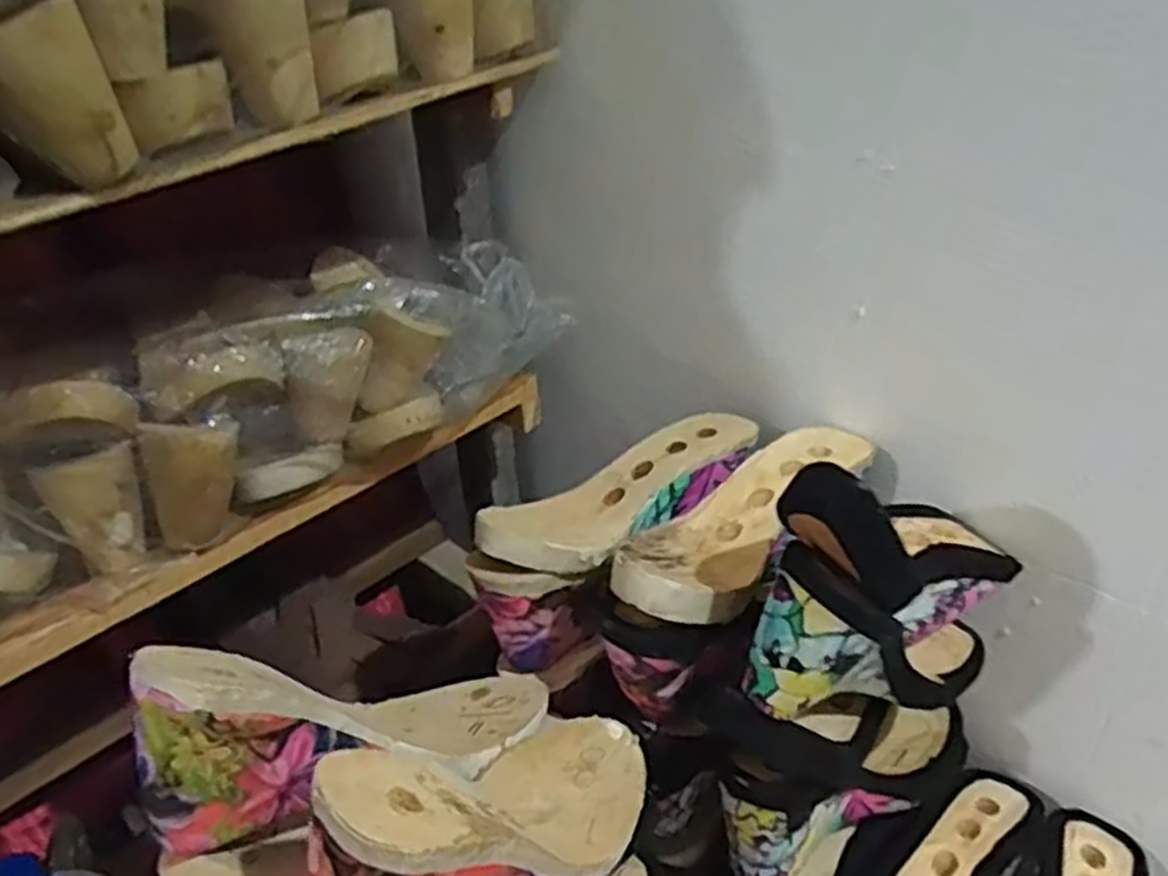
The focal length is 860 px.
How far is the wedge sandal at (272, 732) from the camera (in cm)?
46.5
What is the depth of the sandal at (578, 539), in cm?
61.0
